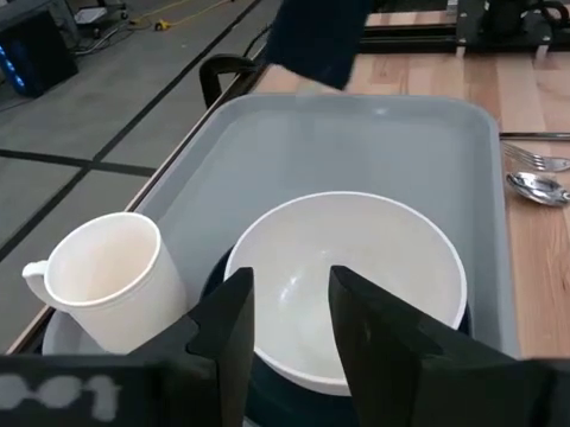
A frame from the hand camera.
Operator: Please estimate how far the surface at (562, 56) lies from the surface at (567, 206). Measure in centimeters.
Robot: 32.8 cm
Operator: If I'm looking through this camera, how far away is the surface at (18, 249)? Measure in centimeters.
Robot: 163.2 cm
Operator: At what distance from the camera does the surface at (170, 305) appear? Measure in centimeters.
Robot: 29.6 cm
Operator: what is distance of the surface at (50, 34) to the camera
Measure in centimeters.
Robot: 279.7 cm
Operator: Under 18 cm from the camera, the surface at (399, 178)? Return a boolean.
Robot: False
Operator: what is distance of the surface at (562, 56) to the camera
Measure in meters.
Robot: 0.575 m
